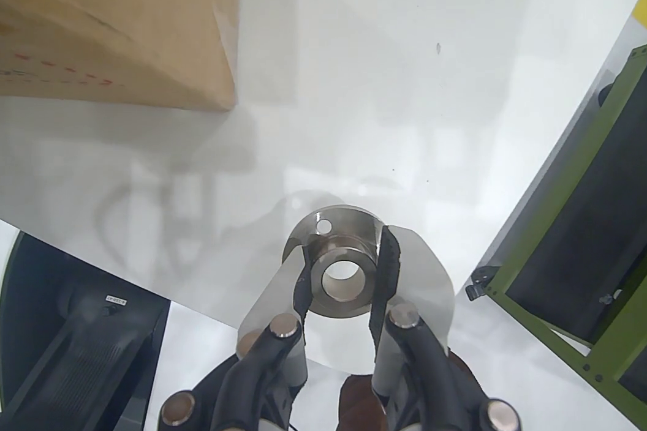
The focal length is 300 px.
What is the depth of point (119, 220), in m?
0.180
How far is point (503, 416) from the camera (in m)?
0.065
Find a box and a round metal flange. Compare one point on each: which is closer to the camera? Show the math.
Box: at (138, 22), depth: about 8.2 cm
Round metal flange: at (337, 233), depth: about 13.6 cm
Compare the depths: 8.2 < 13.6
Closer: box
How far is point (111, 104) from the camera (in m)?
0.160
